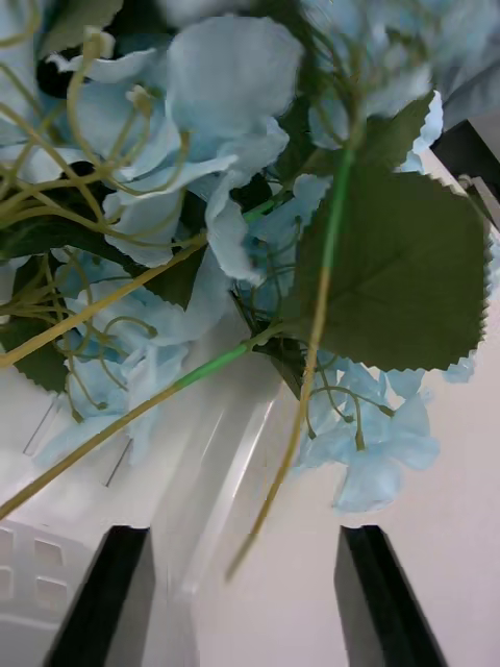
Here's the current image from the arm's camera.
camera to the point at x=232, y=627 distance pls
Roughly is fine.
The estimated depth of the point at x=232, y=627 from the camera is 29 centimeters.
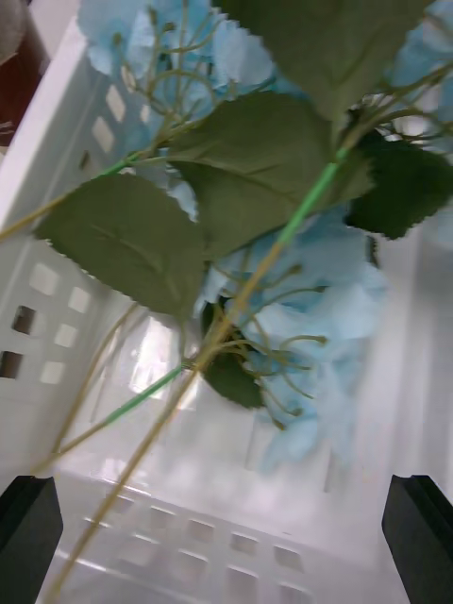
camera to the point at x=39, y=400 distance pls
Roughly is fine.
The estimated depth of the point at x=39, y=400 from the camera is 24 centimeters.
